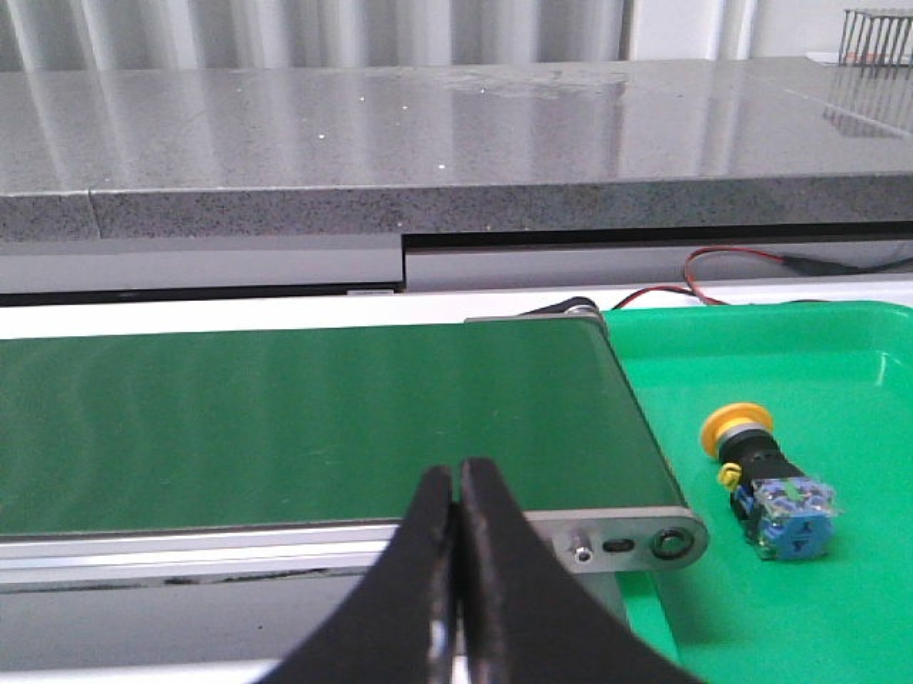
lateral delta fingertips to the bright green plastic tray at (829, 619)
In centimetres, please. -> Right by 15.3 centimetres
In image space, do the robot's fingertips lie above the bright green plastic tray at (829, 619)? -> Yes
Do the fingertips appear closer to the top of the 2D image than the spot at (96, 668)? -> Yes
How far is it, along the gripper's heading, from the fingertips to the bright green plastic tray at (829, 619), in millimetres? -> 137 millimetres
